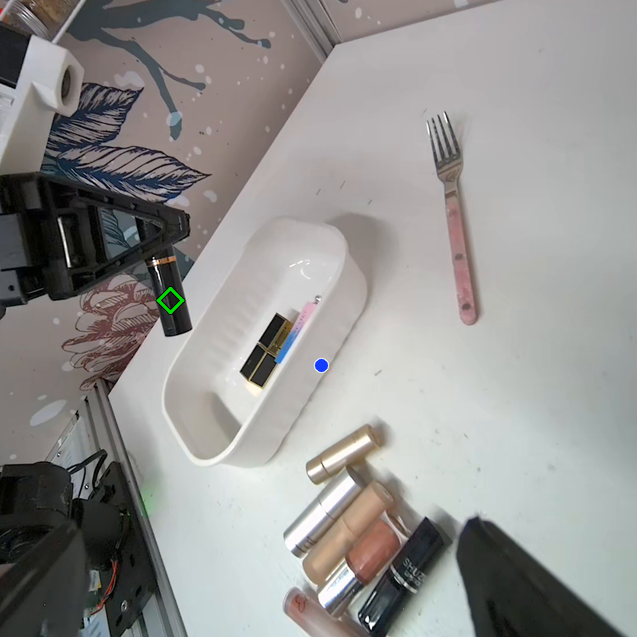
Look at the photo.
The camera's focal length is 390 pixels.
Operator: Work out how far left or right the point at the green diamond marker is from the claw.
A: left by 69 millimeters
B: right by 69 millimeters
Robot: A
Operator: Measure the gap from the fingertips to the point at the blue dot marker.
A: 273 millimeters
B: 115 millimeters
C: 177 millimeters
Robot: A
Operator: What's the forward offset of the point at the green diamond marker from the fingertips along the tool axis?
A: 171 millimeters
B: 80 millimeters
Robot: A
